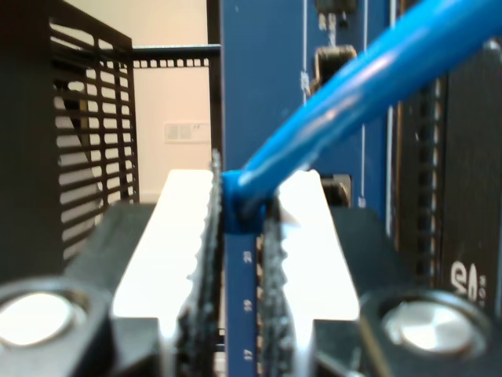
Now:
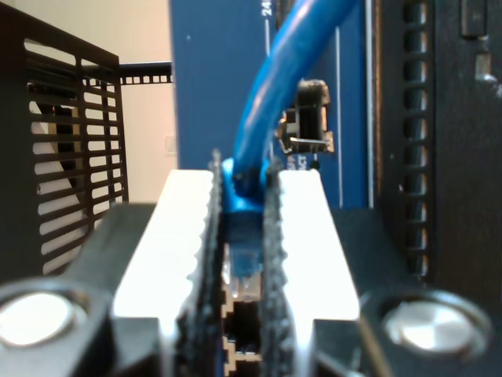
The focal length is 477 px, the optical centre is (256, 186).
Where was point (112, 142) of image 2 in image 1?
[123, 120]
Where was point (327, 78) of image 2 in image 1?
[355, 42]
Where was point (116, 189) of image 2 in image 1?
[127, 167]
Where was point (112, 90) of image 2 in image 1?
[125, 73]
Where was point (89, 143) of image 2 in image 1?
[104, 120]
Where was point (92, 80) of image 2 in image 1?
[108, 62]
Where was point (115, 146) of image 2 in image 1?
[126, 125]
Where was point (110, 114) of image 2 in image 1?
[123, 94]
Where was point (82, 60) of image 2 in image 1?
[99, 41]
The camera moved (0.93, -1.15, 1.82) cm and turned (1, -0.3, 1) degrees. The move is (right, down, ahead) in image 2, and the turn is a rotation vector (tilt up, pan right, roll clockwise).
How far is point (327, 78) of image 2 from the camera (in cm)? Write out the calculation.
Same point in image 1: (355, 42)
Lens distortion: small
Without the rotation = (355, 42) rotated by (-1, 0.3, -1) degrees = (355, 49)
Shift in y = 49 - 78 = -29 px
Pixels from centre = 49 - 186 = -137 px
Depth = (focal length * move down - pixels from centre * move ahead) / shift = (477 * (-1.15) - (-137) * 1.82) / (-29) = (-548.55 - (-249.34)) / (-29) = -299.21 / (-29) = 10.3 cm
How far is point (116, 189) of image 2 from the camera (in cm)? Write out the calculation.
Same point in image 1: (127, 167)
Lens distortion: small
Without the rotation = (127, 167) rotated by (-1, 0.3, -1) degrees = (130, 178)
Shift in x = 130 - 116 = 14 px
Pixels from centre = 130 - 256 = -126 px
Depth = (focal length * move right - pixels from centre * move ahead) / shift = (477 * 0.93 - (-126) * 1.82) / 14 = (443.61 - (-229.32)) / 14 = 672.93 / 14 = 48.1 cm
